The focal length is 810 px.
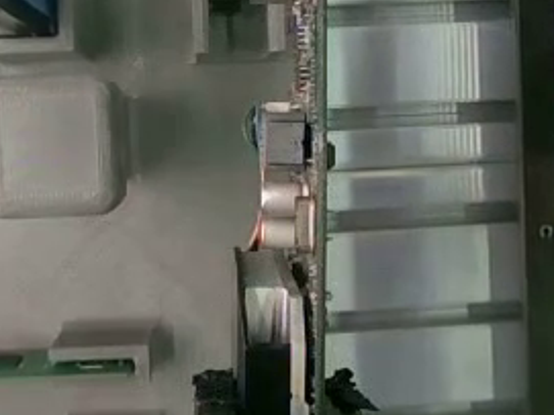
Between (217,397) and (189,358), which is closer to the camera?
(217,397)

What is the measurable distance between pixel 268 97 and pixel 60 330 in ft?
0.390

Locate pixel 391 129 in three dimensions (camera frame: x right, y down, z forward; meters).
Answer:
(0.044, -0.031, 0.316)

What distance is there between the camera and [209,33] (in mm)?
279

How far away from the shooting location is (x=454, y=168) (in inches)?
12.57

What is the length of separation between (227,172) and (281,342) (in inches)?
6.88

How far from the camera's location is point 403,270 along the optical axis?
0.322m

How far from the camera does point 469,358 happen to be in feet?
1.074

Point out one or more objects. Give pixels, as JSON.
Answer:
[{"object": "upright gpu", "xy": [281, 148]}]

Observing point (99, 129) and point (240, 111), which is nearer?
point (99, 129)

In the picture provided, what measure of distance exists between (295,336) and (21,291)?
7.70 inches

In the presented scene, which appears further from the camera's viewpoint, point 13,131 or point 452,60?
point 452,60

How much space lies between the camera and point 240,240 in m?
0.309

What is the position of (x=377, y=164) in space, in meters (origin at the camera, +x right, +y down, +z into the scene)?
(0.039, -0.017, 0.317)

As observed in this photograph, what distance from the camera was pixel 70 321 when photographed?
30.6 centimetres

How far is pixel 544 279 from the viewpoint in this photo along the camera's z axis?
1.018 feet

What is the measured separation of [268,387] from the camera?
0.136 m

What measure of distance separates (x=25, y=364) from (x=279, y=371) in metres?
0.181
